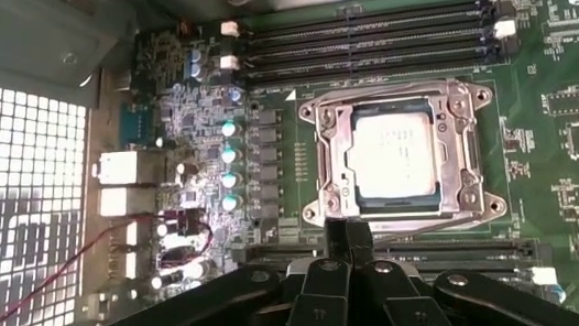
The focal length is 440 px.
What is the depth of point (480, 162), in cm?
21.7
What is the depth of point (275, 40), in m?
0.258
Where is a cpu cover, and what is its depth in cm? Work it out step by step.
Position in the image: (460, 165)
Edges: (389, 85), (406, 233)
Apparent size = √((406 - 389)² + (233 - 85)²) = 149 px
Real size ≈ 7.6 cm
Depth = focal length · real size / apparent size = 440 · 7.6 / 149 = 22.4 cm
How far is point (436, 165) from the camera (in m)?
0.217
